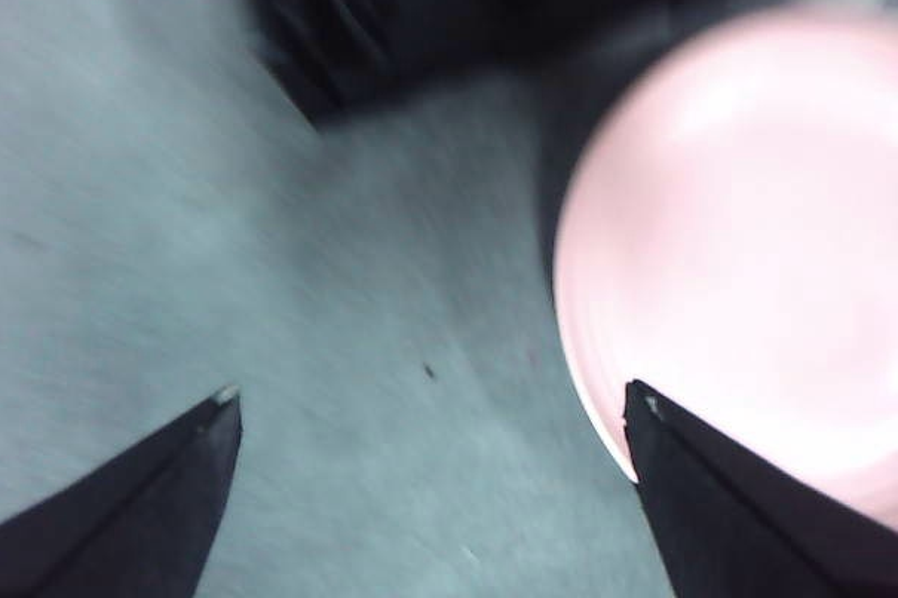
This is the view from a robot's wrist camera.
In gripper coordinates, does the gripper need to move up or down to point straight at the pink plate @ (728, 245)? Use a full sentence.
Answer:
For pointing at the pink plate @ (728, 245), the required vertical shift in the tool frame is down.
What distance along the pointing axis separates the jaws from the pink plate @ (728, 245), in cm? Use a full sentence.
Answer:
The approach-axis offset between the TCP and the pink plate @ (728, 245) is 15.1 cm.
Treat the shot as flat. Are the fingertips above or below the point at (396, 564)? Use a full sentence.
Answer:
In the shot, the fingertips are above the point at (396, 564).
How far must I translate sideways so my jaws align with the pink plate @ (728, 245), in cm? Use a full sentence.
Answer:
In the left-right direction, the pink plate @ (728, 245) is displaced from the claw by 11.8 cm to the right.
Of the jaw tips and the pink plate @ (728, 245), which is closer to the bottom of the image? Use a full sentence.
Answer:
The jaw tips are closer to the bottom edge than the pink plate @ (728, 245).
